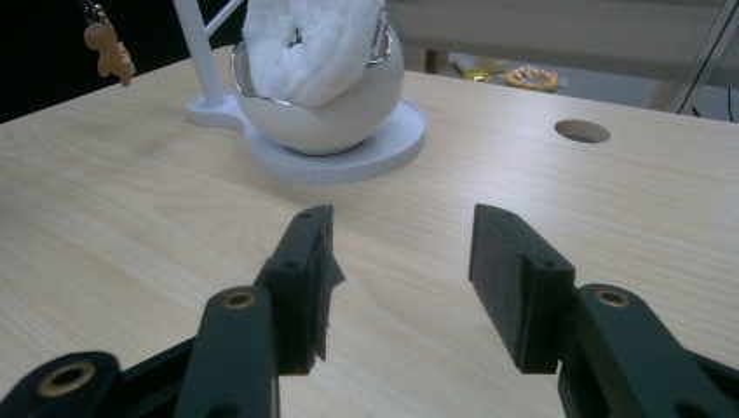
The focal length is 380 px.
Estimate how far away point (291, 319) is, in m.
0.073
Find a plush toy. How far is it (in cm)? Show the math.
Pixel: (101, 39)
Opposite edges: (99, 59), (124, 47)
Apparent size = √((124 − 99)² + (59 − 47)²) = 28 px
True size ≈ 2.4 cm
Distance = focal length × true size ÷ apparent size = 380 × 2.4 ÷ 28 = 32.6 cm
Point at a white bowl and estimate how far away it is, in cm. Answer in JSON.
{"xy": [325, 129], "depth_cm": 27.2}
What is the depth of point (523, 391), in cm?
17.2
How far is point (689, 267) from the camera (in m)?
0.227
